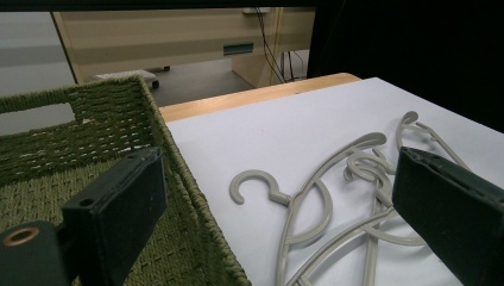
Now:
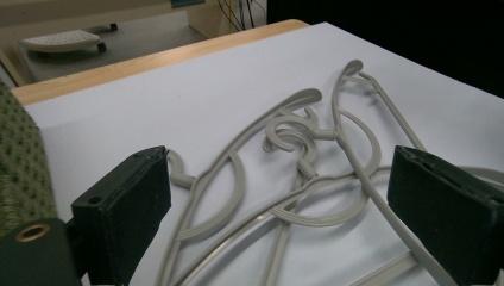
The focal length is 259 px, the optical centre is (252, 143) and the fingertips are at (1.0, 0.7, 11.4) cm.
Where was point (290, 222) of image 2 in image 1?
[378, 238]
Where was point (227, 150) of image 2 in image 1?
[313, 177]
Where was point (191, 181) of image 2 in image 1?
[289, 199]
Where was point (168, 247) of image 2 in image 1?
[279, 248]
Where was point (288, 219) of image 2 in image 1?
[377, 236]
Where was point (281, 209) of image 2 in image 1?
[370, 227]
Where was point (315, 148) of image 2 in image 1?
[389, 181]
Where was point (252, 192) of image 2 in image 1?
[337, 213]
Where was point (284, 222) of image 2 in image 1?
[373, 238]
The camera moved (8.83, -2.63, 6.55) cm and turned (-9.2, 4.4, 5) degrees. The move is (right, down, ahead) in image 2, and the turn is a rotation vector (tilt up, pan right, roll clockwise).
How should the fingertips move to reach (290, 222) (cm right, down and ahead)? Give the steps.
Same point in image 1: (378, 238)
Lens distortion: small
Without the rotation = (378, 238) rotated by (9.2, -4.4, -5) degrees = (355, 181)
Disparity in x = 355 − 290 = 65 px
Pixels from centre = 355 − 252 = 103 px
Depth = (focal length × move right − pixels from centre × move ahead) ÷ disparity = (259 × 8.83 − 103 × 6.55) ÷ 65 = (2286.97 − 674.65) ÷ 65 = 1612.32 ÷ 65 = 24.8 cm
Right of the camera = (x − centre x) × depth ÷ focal length = (290 − 252) × 24.8 ÷ 259 = 3.6 cm
Down from the camera = (y − centre y) × depth ÷ focal length = (222 − 143) × 24.8 ÷ 259 = 7.6 cm
From the fingertips = (right, down, depth) − fingertips = (3.6, 7.6, 24.8) − (1.0, 0.7, 11.4) = (2.6, 6.9, 13.4) cm
Would the fingertips close on that exact spot? no
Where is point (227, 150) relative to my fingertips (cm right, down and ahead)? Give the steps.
Same point in image 1: (313, 177)
Lens distortion: small
Without the rotation = (313, 177) rotated by (9.2, -4.4, -5) degrees = (293, 131)
Disparity in x = 293 − 227 = 66 px
Pixels from centre = 293 − 252 = 41 px
Depth = (focal length × move right − pixels from centre × move ahead) ÷ disparity = (259 × 8.83 − 41 × 6.55) ÷ 66 = (2286.97 − 268.55) ÷ 66 = 2018.42 ÷ 66 = 30.6 cm
Right of the camera = (x − centre x) × depth ÷ focal length = (227 − 252) × 30.6 ÷ 259 = -3.0 cm
Down from the camera = (y − centre y) × depth ÷ focal length = (150 − 143) × 30.6 ÷ 259 = 0.8 cm
From the fingertips = (right, down, depth) − fingertips = (-3.0, 0.8, 30.6) − (1.0, 0.7, 11.4) = (-4.0, 0.1, 19.2) cm
Would the fingertips close on that exact spot? no
